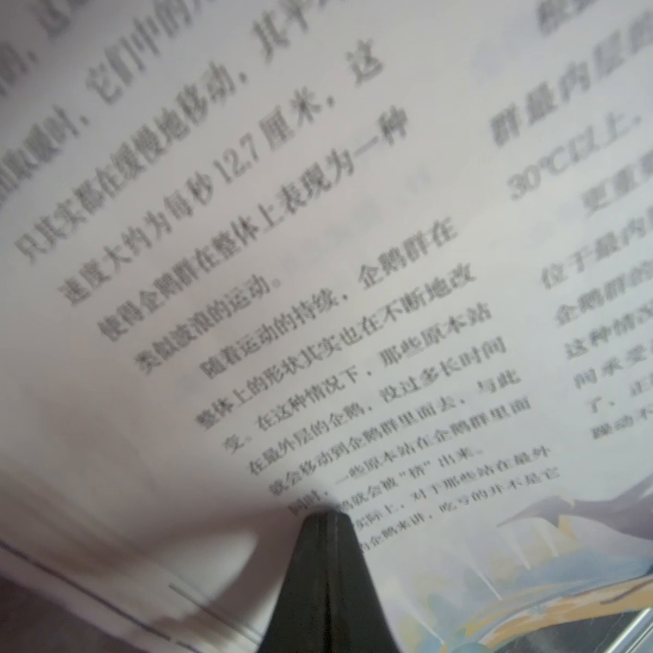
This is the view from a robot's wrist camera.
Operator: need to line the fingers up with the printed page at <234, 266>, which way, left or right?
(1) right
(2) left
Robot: 2
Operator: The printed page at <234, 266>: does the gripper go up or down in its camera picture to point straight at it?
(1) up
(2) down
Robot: 1
